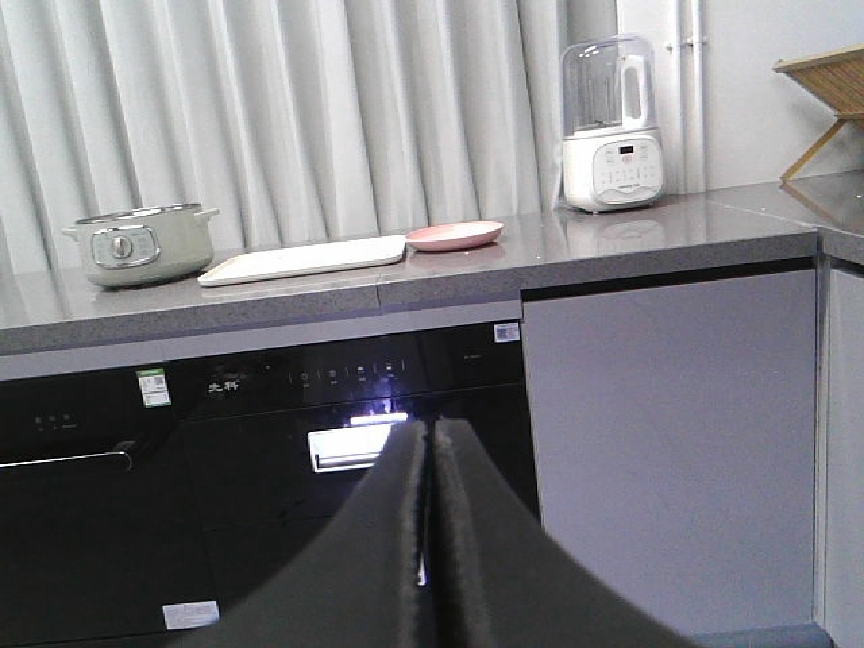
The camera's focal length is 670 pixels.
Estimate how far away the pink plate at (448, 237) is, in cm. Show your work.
Actual size ≈ 18.0 cm
Edges: (407, 242), (499, 231)
Size in pixels = √((499 - 407)² + (242 - 231)²) = 93 px
Distance from the camera = focal length × actual size / size in pixels = 670 × 18.0 / 93 = 129.7 cm
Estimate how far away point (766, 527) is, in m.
1.188
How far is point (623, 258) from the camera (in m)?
1.053
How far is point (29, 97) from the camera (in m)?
1.682
